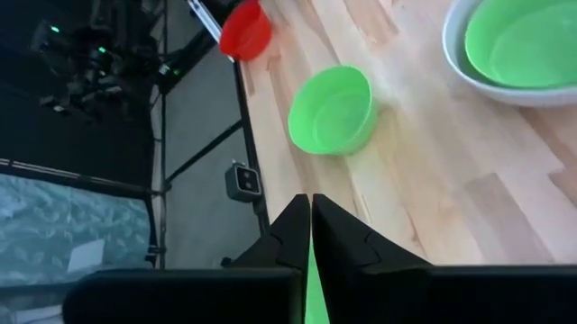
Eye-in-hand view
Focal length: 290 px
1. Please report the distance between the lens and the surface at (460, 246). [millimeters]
Around 270 mm.
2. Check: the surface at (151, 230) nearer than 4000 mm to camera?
Yes
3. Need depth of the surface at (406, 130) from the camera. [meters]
Estimated at 0.337 m.
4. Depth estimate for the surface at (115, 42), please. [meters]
Maybe 0.674 m.
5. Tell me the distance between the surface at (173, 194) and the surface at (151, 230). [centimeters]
I get 30.5 cm.
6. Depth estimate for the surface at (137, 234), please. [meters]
It's 2.084 m away.
